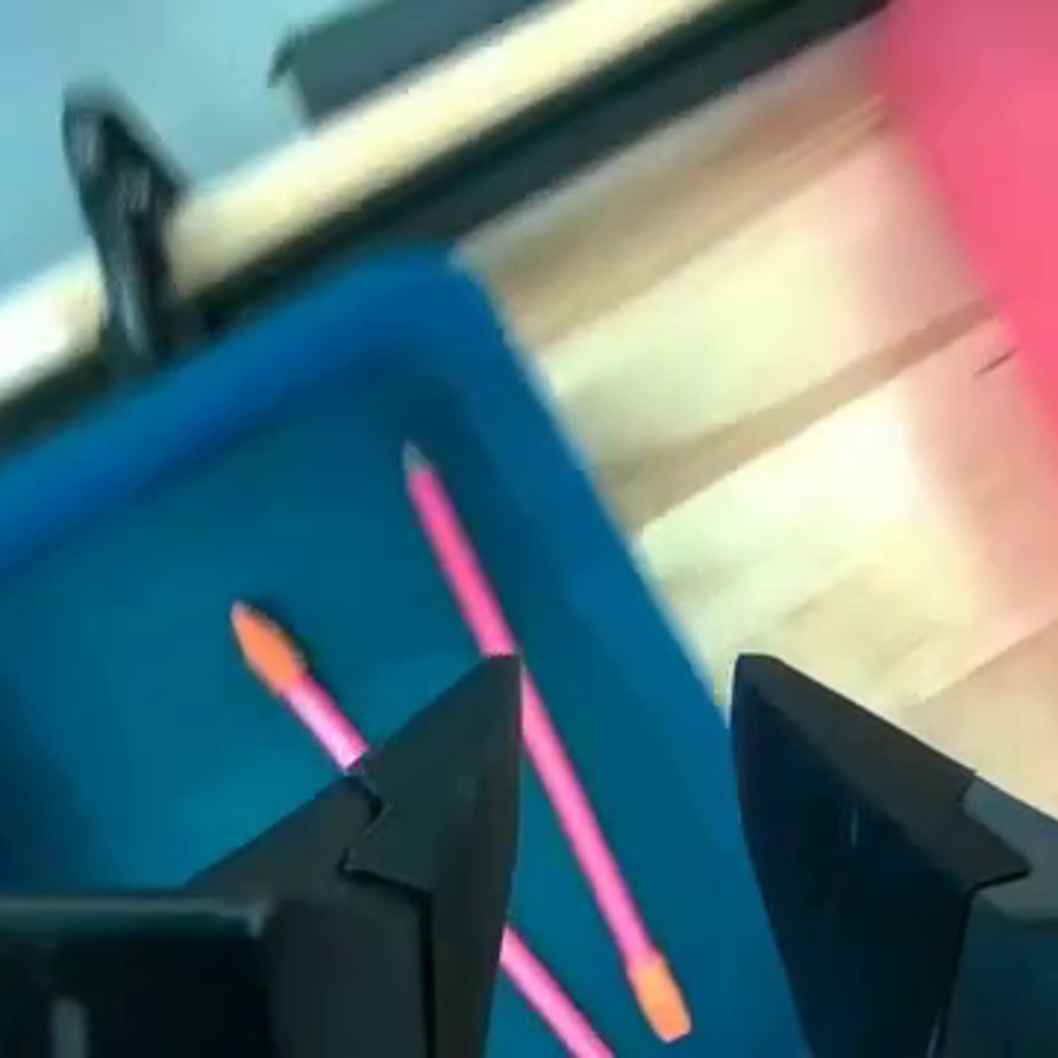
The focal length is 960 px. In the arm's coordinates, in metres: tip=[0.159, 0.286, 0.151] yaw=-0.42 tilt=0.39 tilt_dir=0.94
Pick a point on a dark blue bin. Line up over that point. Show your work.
Dark blue bin: at (113, 545)
Where the gripper would land: (544, 625)
Offset right in the image: about -0.117 m
Offset up in the image: about 0.022 m
Image right, in the arm's axes = (cos(yaw), sin(yaw)) = (cos(-0.42), sin(-0.42)) = (0.913, -0.408)
Image up, in the arm's axes = (-sin(yaw), cos(yaw)) = (0.408, 0.913)
Move = offset right * image right + offset up * image up = -0.117 * (0.913, -0.408) + 0.022 * (0.408, 0.913) = (-0.098, 0.068) m
Goal = tip + move = (0.159, 0.286) + (-0.098, 0.068) = (0.061, 0.354) m
Distance to move = sqrt((-0.098)^2 + 0.068^2) = 0.119 m
Lined up before the move (within 0.02 m)? 0.119 >= 0.02, so no
